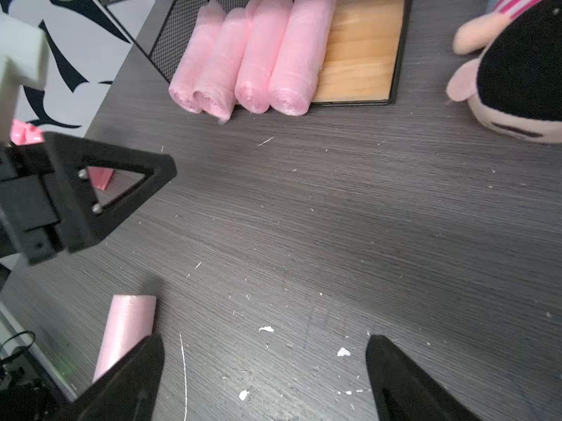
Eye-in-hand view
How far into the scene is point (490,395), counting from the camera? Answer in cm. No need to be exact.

17 centimetres

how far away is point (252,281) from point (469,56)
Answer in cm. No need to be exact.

32 centimetres

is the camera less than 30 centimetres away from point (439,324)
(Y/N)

Y

